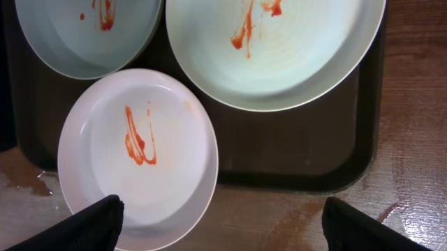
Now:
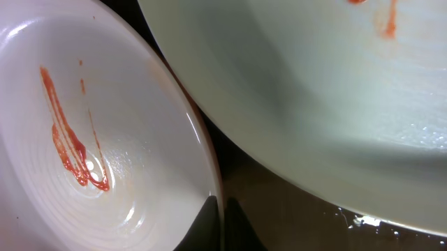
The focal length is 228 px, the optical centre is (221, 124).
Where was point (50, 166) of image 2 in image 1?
[106, 131]
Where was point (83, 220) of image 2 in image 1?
[121, 161]
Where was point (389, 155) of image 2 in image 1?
[258, 97]
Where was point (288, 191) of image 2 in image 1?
[227, 123]
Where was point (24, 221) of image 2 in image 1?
[81, 170]
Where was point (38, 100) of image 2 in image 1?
[108, 94]
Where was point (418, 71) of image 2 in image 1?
[259, 67]
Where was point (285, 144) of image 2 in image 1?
[221, 93]
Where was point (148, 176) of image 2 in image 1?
[164, 124]
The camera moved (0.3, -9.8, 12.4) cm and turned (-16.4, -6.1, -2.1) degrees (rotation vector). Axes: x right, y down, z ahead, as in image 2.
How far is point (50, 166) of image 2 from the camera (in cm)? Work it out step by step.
Match in image 1: (106, 131)
Lens distortion: small
With the camera's turn undone = (106, 131) rotated by (16.4, 6.1, 2.1) degrees = (133, 62)
Shift in y = 62 - 166 = -104 px
Pixels from centre = 62 - 124 = -62 px
Depth = (focal length * move down - pixels from centre * move ahead) / shift = (228 * (-9.8) - (-62) * 12.4) / (-104) = (-2234.4 - (-768.8)) / (-104) = -1465.6 / (-104) = 14.1 cm
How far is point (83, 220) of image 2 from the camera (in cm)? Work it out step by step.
Match in image 1: (121, 161)
Lens distortion: small
With the camera's turn undone = (121, 161) rotated by (16.4, 6.1, 2.1) degrees = (149, 92)
Shift in y = 92 - 220 = -128 px
Pixels from centre = 92 - 124 = -32 px
Depth = (focal length * move down - pixels from centre * move ahead) / shift = (228 * (-9.8) - (-32) * 12.4) / (-128) = (-2234.4 - (-396.8)) / (-128) = -1837.6 / (-128) = 14.4 cm
